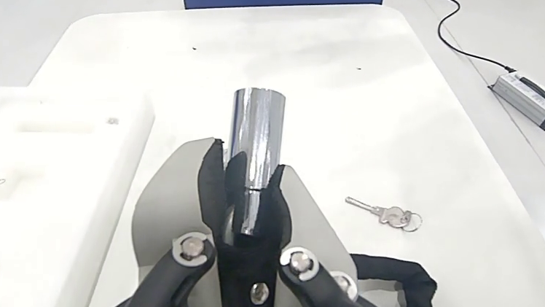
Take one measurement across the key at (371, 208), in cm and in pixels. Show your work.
Physical size: about 7.4 cm
Endpoints: (344, 200), (420, 225)
Size in pixels = sqrt((420 - 344)^2 + (225 - 200)^2) = 80 px
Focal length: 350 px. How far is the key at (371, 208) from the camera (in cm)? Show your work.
Depth = focal length * physical size / size in pixels = 350 * 7.4 / 80 = 32.4 cm
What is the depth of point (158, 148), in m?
0.406
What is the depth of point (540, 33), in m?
1.732
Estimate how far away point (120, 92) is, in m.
0.416
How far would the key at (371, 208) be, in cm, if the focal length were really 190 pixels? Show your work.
Depth = focal length * physical size / size in pixels = 190 * 7.4 / 80 = 17.6 cm
